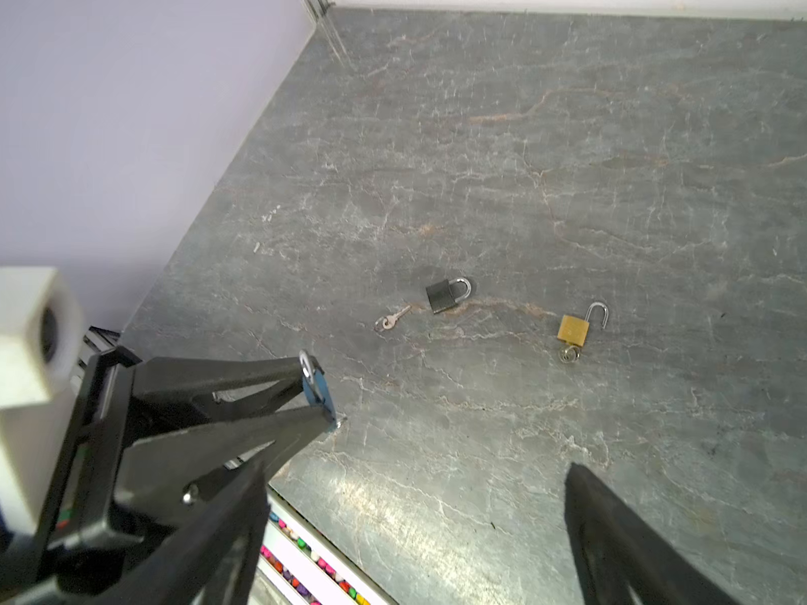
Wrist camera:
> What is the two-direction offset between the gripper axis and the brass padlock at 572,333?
Right 16.0 cm / down 9.9 cm.
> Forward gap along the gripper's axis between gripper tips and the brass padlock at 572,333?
Approximately 22.0 cm.
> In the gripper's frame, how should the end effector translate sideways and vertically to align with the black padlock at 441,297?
Right 3.5 cm / down 9.4 cm.
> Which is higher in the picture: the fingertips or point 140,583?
The fingertips.
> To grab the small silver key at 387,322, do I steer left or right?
Left.
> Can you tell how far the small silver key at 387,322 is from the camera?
Approximately 41.3 cm.
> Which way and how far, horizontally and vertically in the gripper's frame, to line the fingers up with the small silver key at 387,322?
Left 2.9 cm / down 13.0 cm.
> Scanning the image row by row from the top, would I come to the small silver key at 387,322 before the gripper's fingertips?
Yes.
